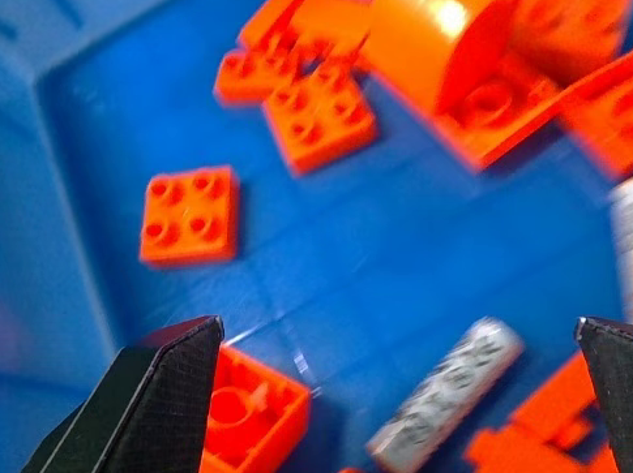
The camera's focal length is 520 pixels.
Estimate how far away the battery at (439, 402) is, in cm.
13.8
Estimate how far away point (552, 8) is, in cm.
15.6
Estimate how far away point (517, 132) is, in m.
0.16
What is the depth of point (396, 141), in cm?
17.3
